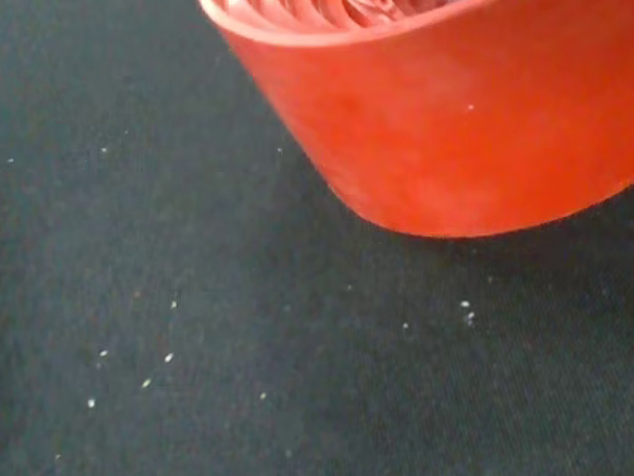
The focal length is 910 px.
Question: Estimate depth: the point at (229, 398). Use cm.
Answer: roughly 17.0 cm

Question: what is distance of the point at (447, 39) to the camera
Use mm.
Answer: roughly 133 mm

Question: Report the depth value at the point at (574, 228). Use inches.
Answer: roughly 6.3 in

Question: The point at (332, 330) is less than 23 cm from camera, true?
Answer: yes

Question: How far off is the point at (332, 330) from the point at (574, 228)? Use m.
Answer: roughly 0.047 m

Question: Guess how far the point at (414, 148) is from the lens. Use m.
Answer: roughly 0.153 m

